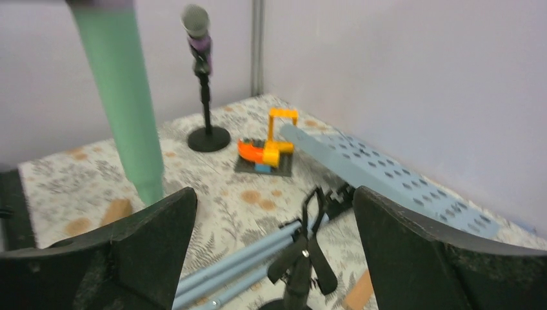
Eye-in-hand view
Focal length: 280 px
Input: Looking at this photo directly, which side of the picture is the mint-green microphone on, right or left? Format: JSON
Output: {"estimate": "left"}
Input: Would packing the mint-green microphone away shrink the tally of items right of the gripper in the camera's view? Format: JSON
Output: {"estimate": "no"}
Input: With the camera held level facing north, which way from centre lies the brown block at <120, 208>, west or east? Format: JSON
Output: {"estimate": "west"}
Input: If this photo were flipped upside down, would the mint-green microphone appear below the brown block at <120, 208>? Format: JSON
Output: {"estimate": "yes"}
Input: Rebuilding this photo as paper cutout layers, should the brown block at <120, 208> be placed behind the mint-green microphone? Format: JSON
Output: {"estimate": "yes"}
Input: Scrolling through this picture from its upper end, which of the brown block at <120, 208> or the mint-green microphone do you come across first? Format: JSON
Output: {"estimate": "the mint-green microphone"}
